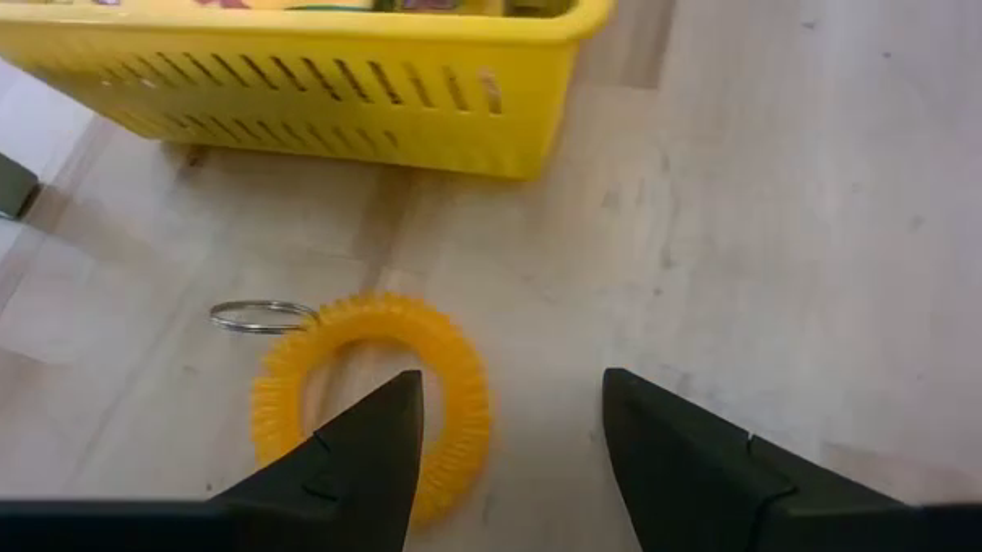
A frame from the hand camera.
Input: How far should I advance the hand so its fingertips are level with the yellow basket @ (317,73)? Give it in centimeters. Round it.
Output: 1
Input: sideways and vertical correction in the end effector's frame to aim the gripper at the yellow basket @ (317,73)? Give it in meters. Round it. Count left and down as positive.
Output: (0.04, -0.06)
